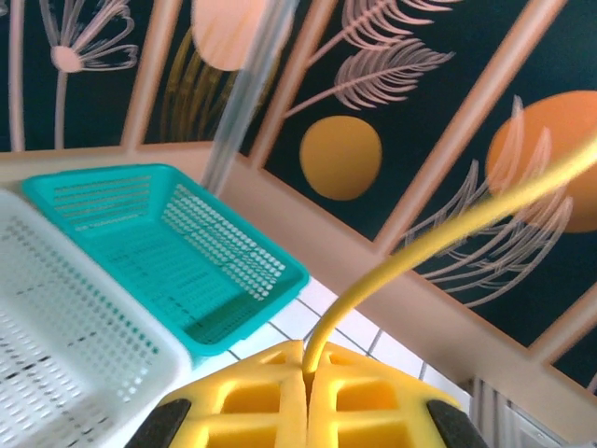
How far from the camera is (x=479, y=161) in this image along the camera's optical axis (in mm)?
655

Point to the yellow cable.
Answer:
(420, 241)

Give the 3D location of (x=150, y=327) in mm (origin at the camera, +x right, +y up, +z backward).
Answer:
(-149, -103, -374)

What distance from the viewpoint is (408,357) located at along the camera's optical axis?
0.69 m

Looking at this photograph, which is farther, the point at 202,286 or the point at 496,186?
the point at 496,186

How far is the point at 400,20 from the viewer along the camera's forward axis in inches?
25.92

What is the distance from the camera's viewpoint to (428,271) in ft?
2.43

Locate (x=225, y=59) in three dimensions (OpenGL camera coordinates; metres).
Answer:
(-0.141, 0.330, -0.727)

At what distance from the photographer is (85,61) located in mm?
504

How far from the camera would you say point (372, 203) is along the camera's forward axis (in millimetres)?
763

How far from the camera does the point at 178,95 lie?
683 millimetres

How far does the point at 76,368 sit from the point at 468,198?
2.158 ft

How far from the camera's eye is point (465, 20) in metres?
0.61

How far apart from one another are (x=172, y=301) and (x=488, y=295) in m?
0.57

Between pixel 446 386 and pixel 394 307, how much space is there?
181mm

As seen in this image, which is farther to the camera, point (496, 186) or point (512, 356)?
point (512, 356)

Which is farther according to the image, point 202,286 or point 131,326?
point 202,286

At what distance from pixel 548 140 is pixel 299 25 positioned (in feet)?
1.66
